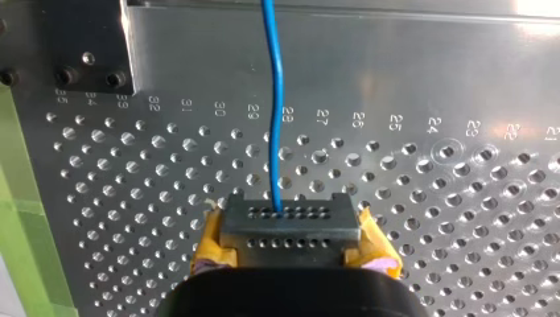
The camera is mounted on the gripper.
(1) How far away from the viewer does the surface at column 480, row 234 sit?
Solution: 24.2 cm
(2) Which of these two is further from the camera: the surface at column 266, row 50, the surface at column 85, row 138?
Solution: the surface at column 85, row 138
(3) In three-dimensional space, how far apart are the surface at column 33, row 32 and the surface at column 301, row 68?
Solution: 15.5 cm
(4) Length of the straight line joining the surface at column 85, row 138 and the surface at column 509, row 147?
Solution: 25.1 cm
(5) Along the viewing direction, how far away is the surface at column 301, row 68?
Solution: 21.3 cm
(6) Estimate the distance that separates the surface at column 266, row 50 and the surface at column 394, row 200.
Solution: 11.5 cm
